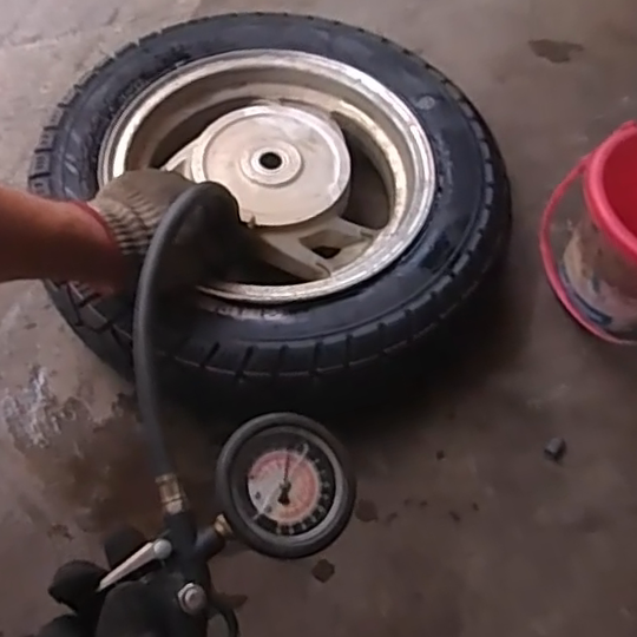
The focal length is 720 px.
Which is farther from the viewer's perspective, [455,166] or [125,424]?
[455,166]

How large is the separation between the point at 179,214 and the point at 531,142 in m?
0.486

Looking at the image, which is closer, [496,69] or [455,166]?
[455,166]

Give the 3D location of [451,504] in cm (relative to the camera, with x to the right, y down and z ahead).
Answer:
(10.5, 15.0, 57.5)

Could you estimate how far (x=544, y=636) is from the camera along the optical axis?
0.527 meters

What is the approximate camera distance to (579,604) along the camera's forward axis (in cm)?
54.3

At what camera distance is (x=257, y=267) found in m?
0.616

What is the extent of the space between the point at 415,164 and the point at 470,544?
32.8 cm

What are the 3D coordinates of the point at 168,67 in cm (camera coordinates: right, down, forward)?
(-14.3, -23.3, 67.7)

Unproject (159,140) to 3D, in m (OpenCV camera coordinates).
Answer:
(-0.149, -0.163, 0.665)

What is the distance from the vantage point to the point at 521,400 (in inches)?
24.70

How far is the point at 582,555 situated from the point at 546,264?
0.267 m

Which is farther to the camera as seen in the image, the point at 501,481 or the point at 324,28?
the point at 324,28

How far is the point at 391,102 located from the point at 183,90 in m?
0.194

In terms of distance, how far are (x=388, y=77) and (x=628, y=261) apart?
0.275 metres

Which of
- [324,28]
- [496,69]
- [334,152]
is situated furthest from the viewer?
[496,69]

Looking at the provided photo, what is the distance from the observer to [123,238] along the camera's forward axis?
1.597 feet

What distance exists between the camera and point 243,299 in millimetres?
552

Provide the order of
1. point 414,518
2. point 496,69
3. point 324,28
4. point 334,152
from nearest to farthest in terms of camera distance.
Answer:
1. point 414,518
2. point 334,152
3. point 324,28
4. point 496,69

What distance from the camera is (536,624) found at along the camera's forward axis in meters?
0.530

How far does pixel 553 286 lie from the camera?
68.0 cm

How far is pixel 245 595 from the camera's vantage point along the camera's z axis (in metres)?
0.522

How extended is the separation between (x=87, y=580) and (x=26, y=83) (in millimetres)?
652
